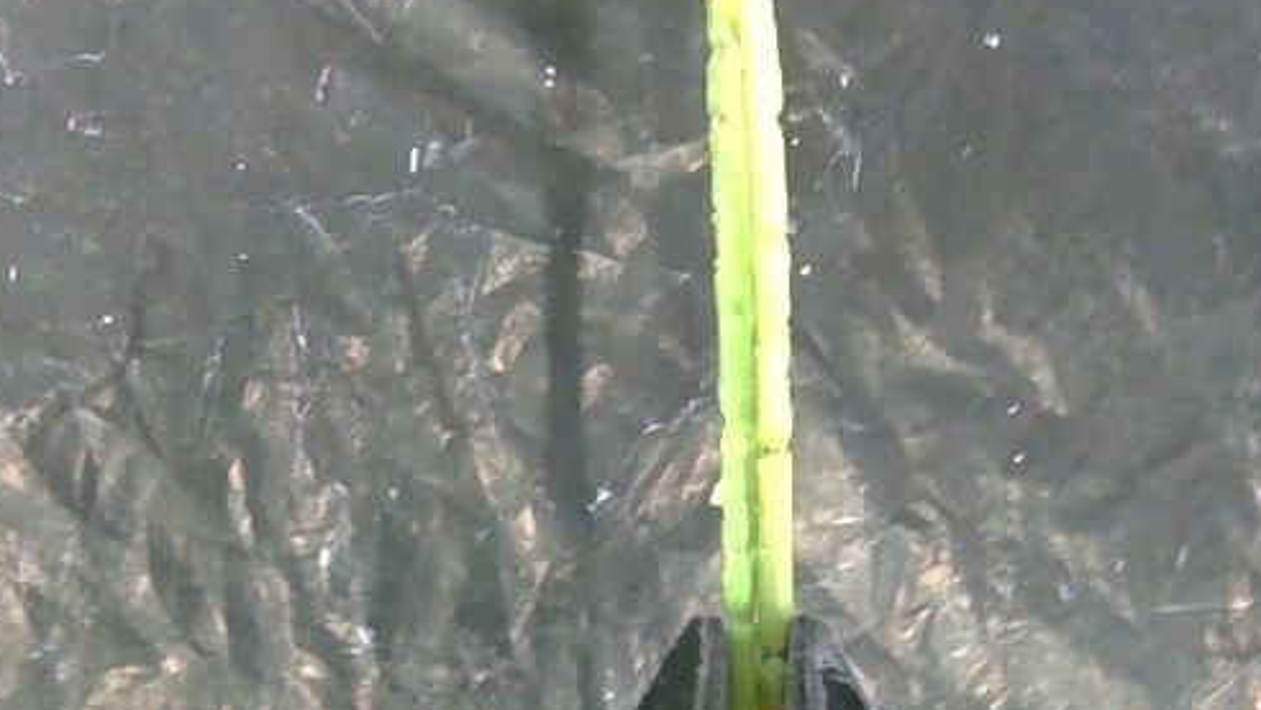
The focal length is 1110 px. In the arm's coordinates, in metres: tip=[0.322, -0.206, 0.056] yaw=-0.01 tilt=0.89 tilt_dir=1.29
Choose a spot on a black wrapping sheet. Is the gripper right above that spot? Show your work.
Black wrapping sheet: at (185, 421)
Going straight down, the gripper lands at: (680, 608)
Error right in the picture ≈ -0.075 m
Error up in the picture ≈ 0.030 m
Picture right, in the arm's axes = (cos(yaw), sin(yaw)) = (cos(-0.01), sin(-0.01)) = (1.000, -0.010)
Picture up, in the arm's axes = (-sin(yaw), cos(yaw)) = (0.010, 1.000)
Move = error right × picture right + error up × picture up = -0.075 × (1.000, -0.010) + 0.030 × (0.010, 1.000) = (-0.075, 0.031) m
Goal = tip + move = (0.322, -0.206) + (-0.075, 0.031) = (0.247, -0.175) m
Length of the move = √((-0.075)² + 0.031²) = 0.081 m
Lined up (within 0.02 m)? 0.081 ≥ 0.02, so no
